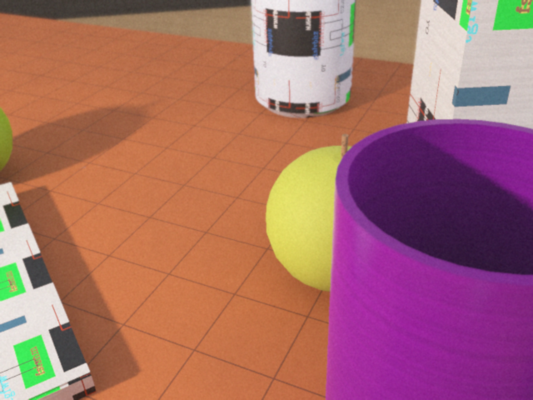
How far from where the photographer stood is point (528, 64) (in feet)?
0.737

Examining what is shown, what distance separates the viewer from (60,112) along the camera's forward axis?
16.35 inches

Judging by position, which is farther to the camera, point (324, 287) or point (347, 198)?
point (324, 287)

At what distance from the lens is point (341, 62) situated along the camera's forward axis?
0.376 m

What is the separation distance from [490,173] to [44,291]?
0.182m

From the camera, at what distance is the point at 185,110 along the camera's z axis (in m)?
0.411

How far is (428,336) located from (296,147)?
0.248 metres

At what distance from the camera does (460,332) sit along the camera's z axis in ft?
0.381

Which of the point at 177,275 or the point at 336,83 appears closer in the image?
the point at 177,275

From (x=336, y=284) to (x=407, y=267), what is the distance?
0.033m

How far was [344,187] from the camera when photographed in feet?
0.445

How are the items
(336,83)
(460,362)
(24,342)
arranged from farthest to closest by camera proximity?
(336,83) → (24,342) → (460,362)

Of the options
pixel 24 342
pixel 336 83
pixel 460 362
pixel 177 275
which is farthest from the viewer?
pixel 336 83

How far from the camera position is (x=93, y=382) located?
0.212 m

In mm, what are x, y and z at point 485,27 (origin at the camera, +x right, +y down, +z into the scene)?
(84, -66, 216)

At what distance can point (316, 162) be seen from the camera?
0.227 m

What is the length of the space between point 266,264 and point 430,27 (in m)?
0.133

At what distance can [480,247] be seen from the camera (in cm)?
18.2

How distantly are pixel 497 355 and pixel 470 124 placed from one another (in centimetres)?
7.1

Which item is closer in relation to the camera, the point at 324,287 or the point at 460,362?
the point at 460,362

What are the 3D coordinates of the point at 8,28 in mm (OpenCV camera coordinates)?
(-273, -181, 596)

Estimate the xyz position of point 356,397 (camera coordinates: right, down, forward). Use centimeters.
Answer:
(2.4, 5.3, 15.0)

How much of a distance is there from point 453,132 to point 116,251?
0.177 meters
